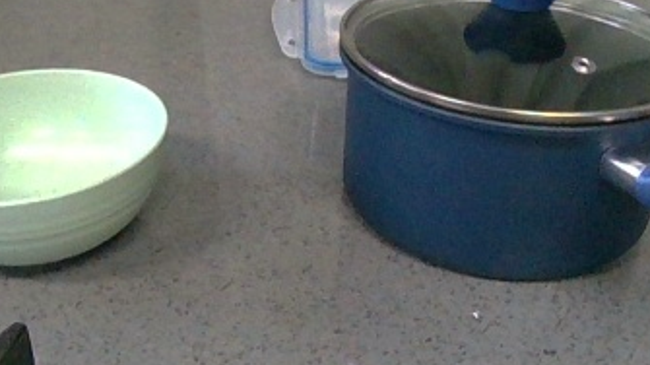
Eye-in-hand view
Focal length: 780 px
Is the separation between the whole pot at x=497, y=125 and the tool tip below 18 in?
[A] No
[B] Yes
[B] Yes
Is the separation between the green bowl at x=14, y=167 and the tool tip below 6 in?
[A] Yes
[B] No
[B] No
